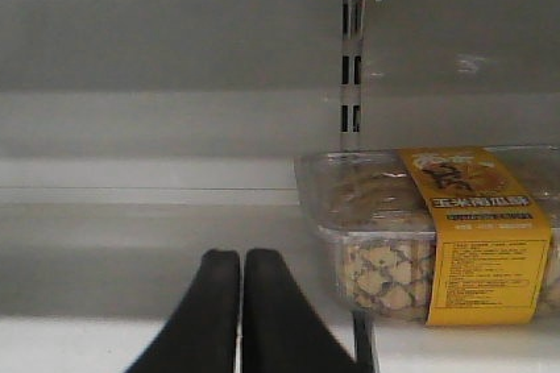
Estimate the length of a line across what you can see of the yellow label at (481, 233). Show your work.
True size ≈ 14.4 cm
Opposite edges: (468, 148), (496, 323)
Apparent size = √((496 − 468)² + (323 − 148)²) = 177 px
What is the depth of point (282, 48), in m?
0.622
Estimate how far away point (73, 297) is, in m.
0.537
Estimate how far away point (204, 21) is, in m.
0.624
